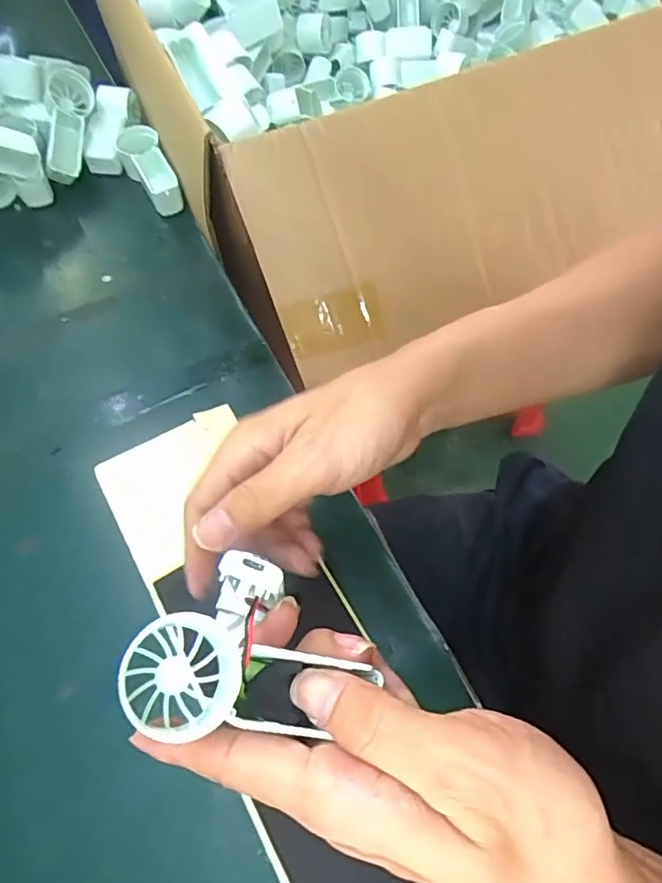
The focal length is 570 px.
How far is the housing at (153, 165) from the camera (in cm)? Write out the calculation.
Endpoints: (129, 126), (170, 217)
Physical size ≈ 9.4 cm
Size in the image = √((170 − 129)² + (217 − 126)²) = 100 px
Depth = focal length × physical size ÷ size in the image = 570 × 9.4 ÷ 100 = 53.6 cm
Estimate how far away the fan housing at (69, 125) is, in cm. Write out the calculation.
Endpoints: (68, 67), (68, 185)
Physical size ≈ 11.2 cm
Size in the image = 185 − 67 = 118 px
Depth = focal length × physical size ÷ size in the image = 570 × 11.2 ÷ 118 = 54.1 cm
